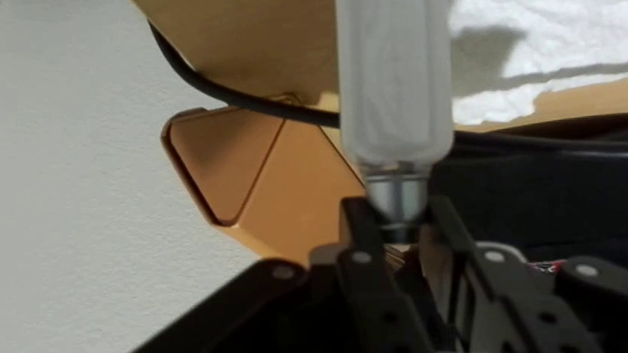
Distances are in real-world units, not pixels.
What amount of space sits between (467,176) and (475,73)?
2.88 inches

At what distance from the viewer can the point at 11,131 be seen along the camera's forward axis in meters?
0.967

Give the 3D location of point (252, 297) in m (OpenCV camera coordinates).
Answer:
(-0.012, 0.024, 0.110)

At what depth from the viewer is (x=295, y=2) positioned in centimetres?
19.3

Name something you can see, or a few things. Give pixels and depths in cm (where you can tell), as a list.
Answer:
- black cable (565,148)
- small white bottle (395,67): 15.2 cm

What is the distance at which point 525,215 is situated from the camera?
29.9 centimetres

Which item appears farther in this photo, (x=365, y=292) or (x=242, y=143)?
(x=242, y=143)

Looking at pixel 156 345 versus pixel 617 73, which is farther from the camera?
pixel 617 73

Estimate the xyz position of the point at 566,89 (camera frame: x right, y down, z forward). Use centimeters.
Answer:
(11.1, -3.9, 24.7)

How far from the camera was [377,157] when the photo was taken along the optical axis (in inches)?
6.05

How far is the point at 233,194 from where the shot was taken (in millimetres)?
239

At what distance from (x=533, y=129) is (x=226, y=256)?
55.4 cm

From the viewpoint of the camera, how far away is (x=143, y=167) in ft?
2.803

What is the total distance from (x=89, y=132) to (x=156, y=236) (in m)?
0.244

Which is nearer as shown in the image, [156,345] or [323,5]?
[156,345]

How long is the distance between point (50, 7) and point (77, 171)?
0.377 m

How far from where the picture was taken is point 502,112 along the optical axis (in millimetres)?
247

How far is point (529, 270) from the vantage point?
12.5 cm
